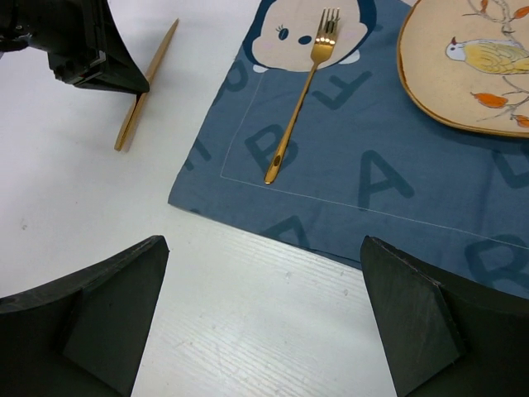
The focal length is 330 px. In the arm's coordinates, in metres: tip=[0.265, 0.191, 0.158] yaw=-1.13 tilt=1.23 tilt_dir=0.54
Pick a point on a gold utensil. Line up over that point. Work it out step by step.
Gold utensil: at (129, 126)
Where the gripper would land: (316, 280)
Offset right in the image ≈ -0.227 m
Offset up in the image ≈ 0.202 m
Image right, in the arm's axes = (cos(yaw), sin(yaw)) = (cos(-1.13), sin(-1.13)) = (0.427, -0.904)
Image up, in the arm's axes = (-sin(yaw), cos(yaw)) = (0.904, 0.427)
Move = offset right · image right + offset up · image up = -0.227 · (0.427, -0.904) + 0.202 · (0.904, 0.427) = (0.086, 0.291) m
New position = tip + move = (0.265, 0.191) + (0.086, 0.291) = (0.351, 0.482) m
Length of the move = √(0.086² + 0.291²) = 0.303 m
Lined up already (within 0.02 m)? 0.303 ≥ 0.02, so no
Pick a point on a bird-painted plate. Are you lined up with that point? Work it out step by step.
Bird-painted plate: at (464, 59)
Where the gripper would land: (316, 280)
Offset right in the image ≈ 0.155 m
Offset up in the image ≈ 0.195 m
Image right, in the arm's axes = (cos(yaw), sin(yaw)) = (cos(-1.13), sin(-1.13)) = (0.427, -0.904)
Image up, in the arm's axes = (-sin(yaw), cos(yaw)) = (0.904, 0.427)
Move = offset right · image right + offset up · image up = 0.155 · (0.427, -0.904) + 0.195 · (0.904, 0.427) = (0.242, -0.057) m
New position = tip + move = (0.265, 0.191) + (0.242, -0.057) = (0.507, 0.134) m
Length of the move = √(0.242² + (-0.057)²) = 0.249 m
Lined up (within 0.02 m)? 0.249 ≥ 0.02, so no
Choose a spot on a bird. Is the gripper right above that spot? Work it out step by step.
Bird: at (494, 57)
Where the gripper would land: (316, 280)
Offset right in the image ≈ 0.179 m
Offset up in the image ≈ 0.192 m
Image right, in the arm's axes = (cos(yaw), sin(yaw)) = (cos(-1.13), sin(-1.13)) = (0.427, -0.904)
Image up, in the arm's axes = (-sin(yaw), cos(yaw)) = (0.904, 0.427)
Move = offset right · image right + offset up · image up = 0.179 · (0.427, -0.904) + 0.192 · (0.904, 0.427) = (0.250, -0.080) m
New position = tip + move = (0.265, 0.191) + (0.250, -0.080) = (0.515, 0.111) m
Length of the move = √(0.250² + (-0.080)²) = 0.262 m
Lined up (within 0.02 m)? 0.262 ≥ 0.02, so no
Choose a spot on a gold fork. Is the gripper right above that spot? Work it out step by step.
Gold fork: at (327, 29)
Where the gripper would land: (316, 280)
Offset right in the image ≈ 0.032 m
Offset up in the image ≈ 0.279 m
Image right, in the arm's axes = (cos(yaw), sin(yaw)) = (cos(-1.13), sin(-1.13)) = (0.427, -0.904)
Image up, in the arm's axes = (-sin(yaw), cos(yaw)) = (0.904, 0.427)
Move = offset right · image right + offset up · image up = 0.032 · (0.427, -0.904) + 0.279 · (0.904, 0.427) = (0.266, 0.090) m
New position = tip + move = (0.265, 0.191) + (0.266, 0.090) = (0.531, 0.281) m
Length of the move = √(0.266² + 0.090²) = 0.281 m
Lined up (within 0.02 m)? 0.281 ≥ 0.02, so no
